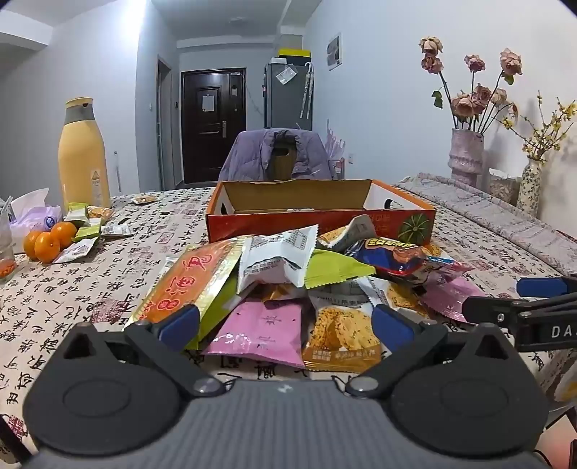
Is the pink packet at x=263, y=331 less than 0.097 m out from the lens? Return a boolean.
False
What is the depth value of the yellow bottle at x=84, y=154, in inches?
The depth is 19.5 in.
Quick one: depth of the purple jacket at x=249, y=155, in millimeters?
I'd say 1315 mm.
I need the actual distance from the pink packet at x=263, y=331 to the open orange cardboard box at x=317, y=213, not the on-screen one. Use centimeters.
Roughly 17.4 cm in a straight line.
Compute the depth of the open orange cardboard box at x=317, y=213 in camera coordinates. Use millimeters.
Around 329 mm.
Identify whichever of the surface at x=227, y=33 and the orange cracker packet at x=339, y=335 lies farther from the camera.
I'd go with the surface at x=227, y=33.
